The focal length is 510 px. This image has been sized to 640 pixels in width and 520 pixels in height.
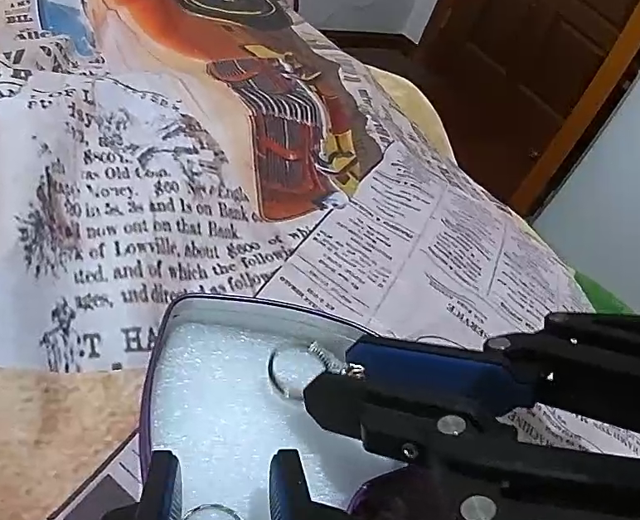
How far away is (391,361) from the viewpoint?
0.151 m

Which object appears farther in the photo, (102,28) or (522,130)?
(522,130)

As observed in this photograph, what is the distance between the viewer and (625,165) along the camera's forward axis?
3.408ft

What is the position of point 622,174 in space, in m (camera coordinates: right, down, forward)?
(0.723, -0.225, 1.050)

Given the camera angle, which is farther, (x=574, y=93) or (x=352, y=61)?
(x=574, y=93)

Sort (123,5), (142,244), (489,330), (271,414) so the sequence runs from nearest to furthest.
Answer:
(271,414), (142,244), (489,330), (123,5)

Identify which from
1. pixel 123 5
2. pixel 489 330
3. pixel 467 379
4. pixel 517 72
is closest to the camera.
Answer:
pixel 467 379

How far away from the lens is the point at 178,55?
438 mm

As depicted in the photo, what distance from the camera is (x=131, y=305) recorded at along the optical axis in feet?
0.624

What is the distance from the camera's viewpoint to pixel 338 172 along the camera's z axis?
31.5cm

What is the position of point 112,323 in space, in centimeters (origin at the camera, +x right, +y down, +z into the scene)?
(-7.9, 2.3, 18.3)

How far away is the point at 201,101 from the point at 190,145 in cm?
4.8

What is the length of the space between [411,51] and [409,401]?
2.279 meters

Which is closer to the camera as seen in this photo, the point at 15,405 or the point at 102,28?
the point at 15,405

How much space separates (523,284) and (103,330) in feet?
0.743

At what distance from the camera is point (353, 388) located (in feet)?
0.440

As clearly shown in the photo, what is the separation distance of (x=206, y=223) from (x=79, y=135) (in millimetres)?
76

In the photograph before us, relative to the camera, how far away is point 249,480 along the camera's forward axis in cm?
14.2

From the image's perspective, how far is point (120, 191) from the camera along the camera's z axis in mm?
217

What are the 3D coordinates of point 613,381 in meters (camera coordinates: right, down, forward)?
(0.083, 0.030, 0.123)

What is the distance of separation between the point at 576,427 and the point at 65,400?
22.8 cm

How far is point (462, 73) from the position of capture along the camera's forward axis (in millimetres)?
1977

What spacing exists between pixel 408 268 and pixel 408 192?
0.214ft
